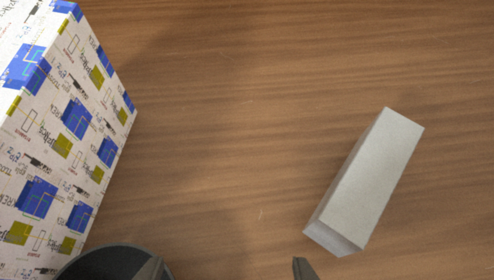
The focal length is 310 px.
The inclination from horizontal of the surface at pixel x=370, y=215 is 0°.
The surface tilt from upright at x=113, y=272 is 42°.
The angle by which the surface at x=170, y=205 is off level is 0°.
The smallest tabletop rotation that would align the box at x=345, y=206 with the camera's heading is 31°.
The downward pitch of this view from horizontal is 64°.
